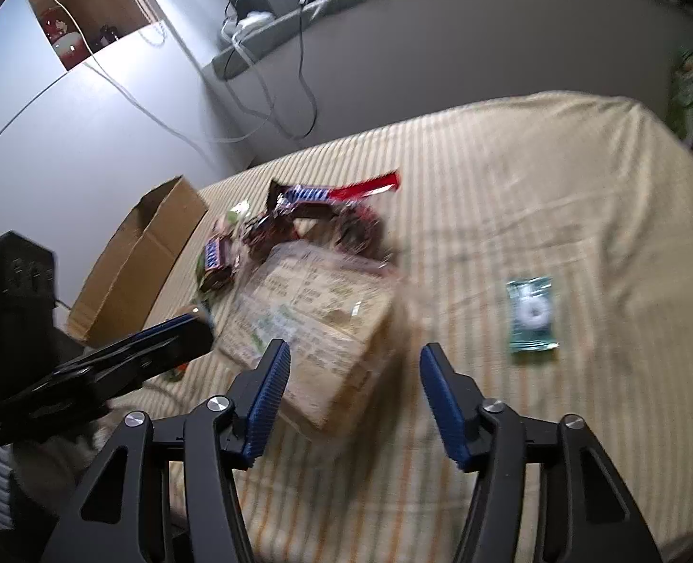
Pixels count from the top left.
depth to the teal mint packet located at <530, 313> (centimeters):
13.0
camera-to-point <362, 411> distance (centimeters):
12.6
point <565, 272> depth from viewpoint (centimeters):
13.5
